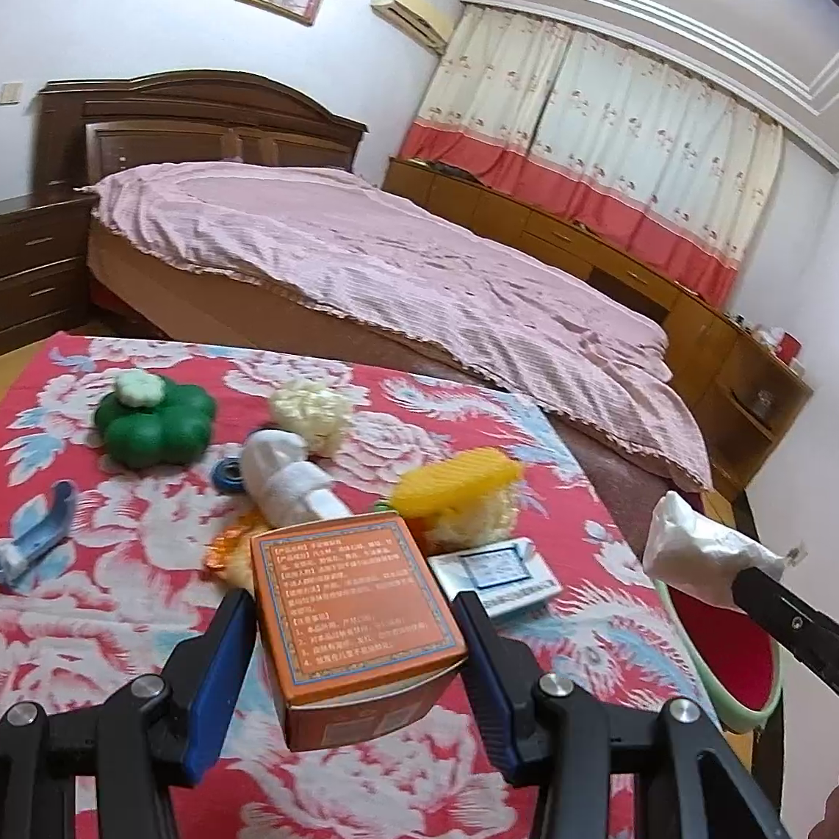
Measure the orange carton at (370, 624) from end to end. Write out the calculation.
Real size: about 4.5 cm
Endpoints: (264, 646), (449, 609)
Size in the image = sqrt((449 - 264)^2 + (646 - 609)^2) = 189 px
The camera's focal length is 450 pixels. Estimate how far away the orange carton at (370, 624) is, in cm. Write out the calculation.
Depth = focal length * real size / size in the image = 450 * 4.5 / 189 = 10.7 cm
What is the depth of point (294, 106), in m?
1.823
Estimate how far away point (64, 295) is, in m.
1.279
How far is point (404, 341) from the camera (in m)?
0.837
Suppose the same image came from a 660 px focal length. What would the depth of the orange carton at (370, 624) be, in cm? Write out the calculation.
Depth = focal length * real size / size in the image = 660 * 4.5 / 189 = 15.7 cm
